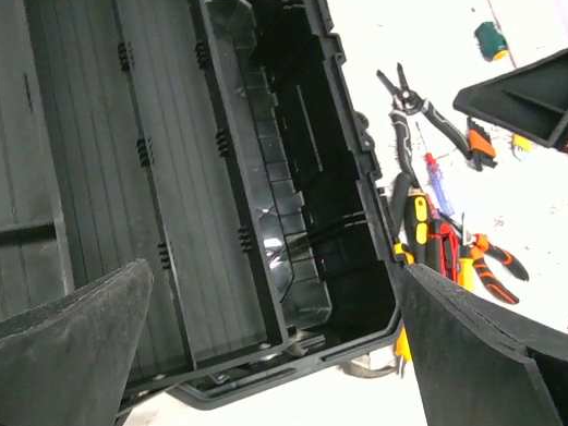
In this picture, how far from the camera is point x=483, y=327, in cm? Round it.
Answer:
9 cm.
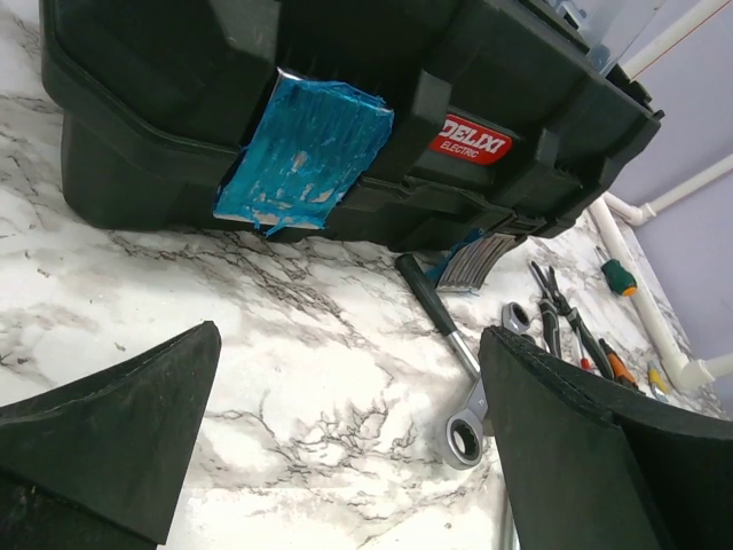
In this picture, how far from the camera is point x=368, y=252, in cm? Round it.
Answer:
39 cm.
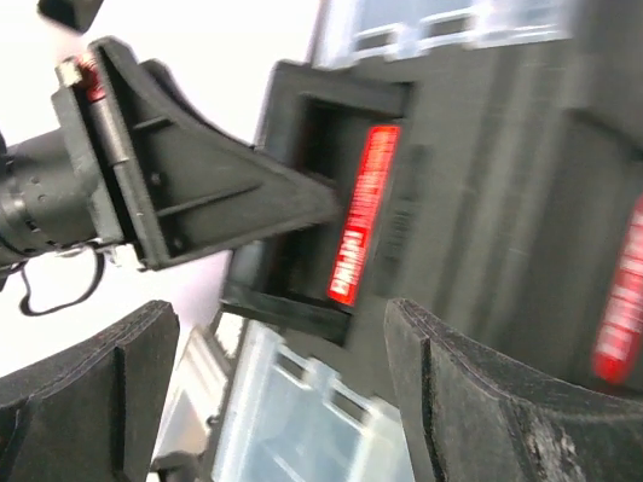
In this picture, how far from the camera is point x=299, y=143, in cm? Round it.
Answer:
23 cm.
